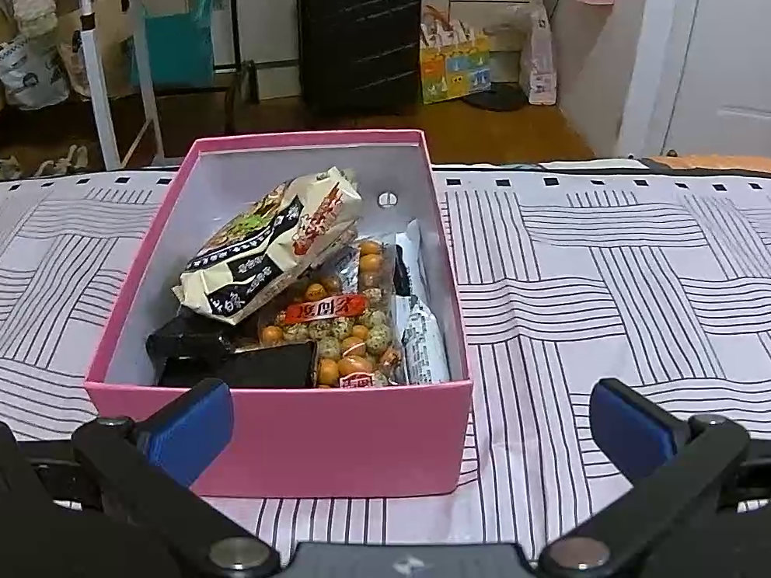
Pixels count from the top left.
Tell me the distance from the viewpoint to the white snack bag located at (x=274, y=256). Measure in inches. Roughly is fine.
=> 14 inches
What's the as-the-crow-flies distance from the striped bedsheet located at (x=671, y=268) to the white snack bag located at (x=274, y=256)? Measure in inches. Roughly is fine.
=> 14 inches
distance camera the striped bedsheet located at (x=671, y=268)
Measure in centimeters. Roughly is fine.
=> 50 centimeters
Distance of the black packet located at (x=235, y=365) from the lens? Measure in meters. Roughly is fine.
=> 0.34 meters
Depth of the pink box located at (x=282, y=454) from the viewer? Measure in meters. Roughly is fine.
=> 0.29 meters
